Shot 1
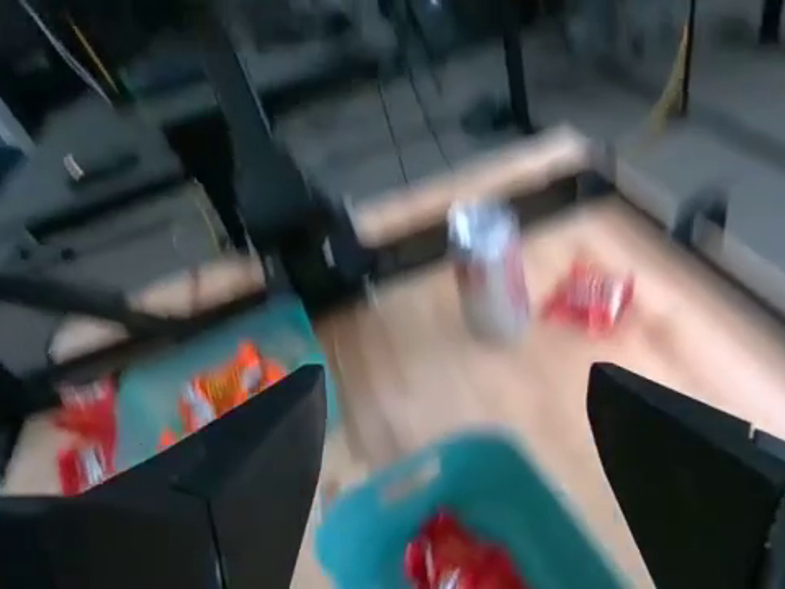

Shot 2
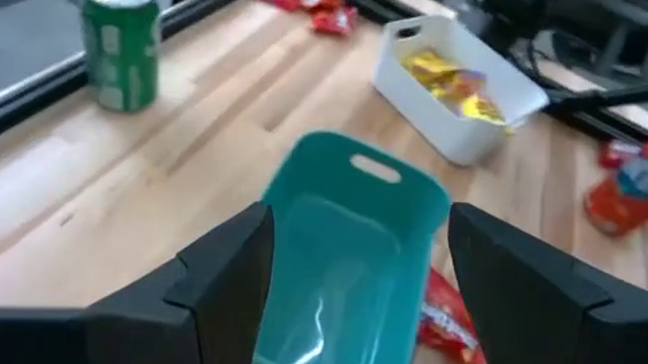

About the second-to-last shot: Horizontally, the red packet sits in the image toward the right.
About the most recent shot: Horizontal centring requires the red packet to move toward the left.
